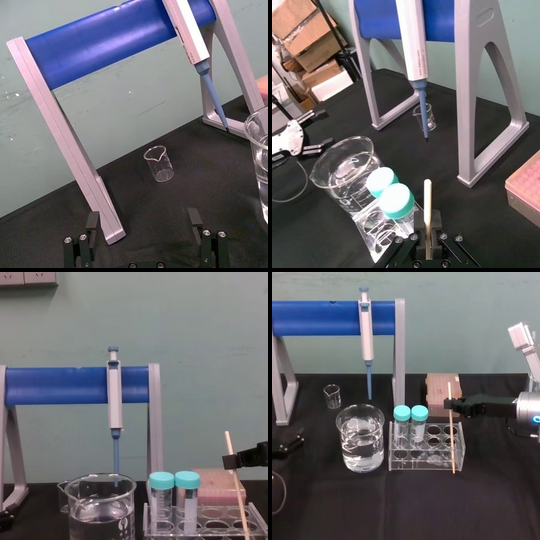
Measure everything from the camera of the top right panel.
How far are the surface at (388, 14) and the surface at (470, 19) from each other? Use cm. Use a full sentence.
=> Measured point to point, the surface at (388, 14) and the surface at (470, 19) are 16.5 centimeters apart.
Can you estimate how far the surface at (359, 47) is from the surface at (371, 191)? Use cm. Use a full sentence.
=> The surface at (359, 47) lies at a distance from the surface at (371, 191) of about 32.1 centimeters.
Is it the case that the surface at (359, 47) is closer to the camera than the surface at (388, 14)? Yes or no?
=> no
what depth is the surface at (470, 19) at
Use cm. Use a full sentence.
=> Relative to the camera, the surface at (470, 19) sits at a depth of 22.1 centimeters.
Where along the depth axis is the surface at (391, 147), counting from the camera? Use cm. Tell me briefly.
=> The surface at (391, 147) is at a depth of 48.0 centimeters.
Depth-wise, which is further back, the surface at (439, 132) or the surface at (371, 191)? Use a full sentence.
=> Of the surface at (439, 132) and the surface at (371, 191), the more distant from the viewpoint is the surface at (439, 132).
